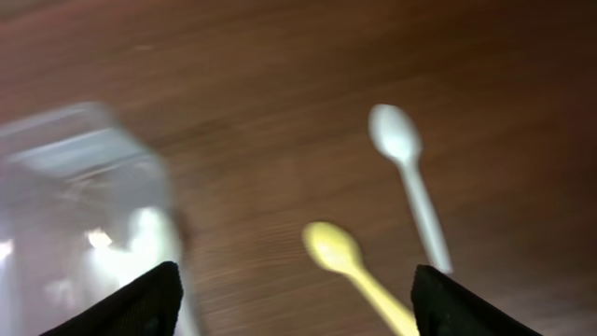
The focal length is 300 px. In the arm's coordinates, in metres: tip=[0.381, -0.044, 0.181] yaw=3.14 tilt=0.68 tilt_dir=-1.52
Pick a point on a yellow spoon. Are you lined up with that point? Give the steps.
Yellow spoon: pixel (332, 247)
Going straight down, the gripper lands at: (305, 256)
Offset right in the image ≈ 0.025 m
Offset up in the image ≈ 0.008 m
Image right, in the arm's axes = (cos(yaw), sin(yaw)) = (cos(3.14), sin(3.14)) = (-1.000, 0.002)
Image up, in the arm's axes = (-sin(yaw), cos(yaw)) = (-0.002, -1.000)
Move = offset right × image right + offset up × image up = 0.025 × (-1.000, 0.002) + 0.008 × (-0.002, -1.000) = (-0.025, -0.008) m
New position = tip + move = (0.381, -0.044) + (-0.025, -0.008) = (0.356, -0.052) m
Distance to move = √((-0.025)² + (-0.008)²) = 0.026 m
Lined up (within 0.02 m)? 0.026 ≥ 0.02, so no
